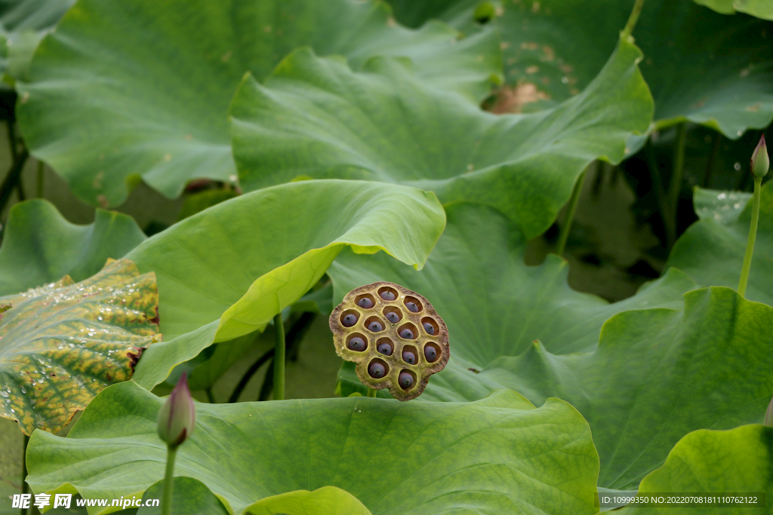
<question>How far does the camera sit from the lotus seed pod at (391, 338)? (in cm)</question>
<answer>Around 84.7 cm</answer>
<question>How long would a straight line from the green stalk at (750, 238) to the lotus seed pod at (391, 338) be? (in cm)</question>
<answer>Around 35.9 cm</answer>
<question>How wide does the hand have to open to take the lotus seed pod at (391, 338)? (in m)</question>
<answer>Around 0.101 m</answer>
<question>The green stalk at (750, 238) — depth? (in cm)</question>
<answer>Around 92.2 cm</answer>
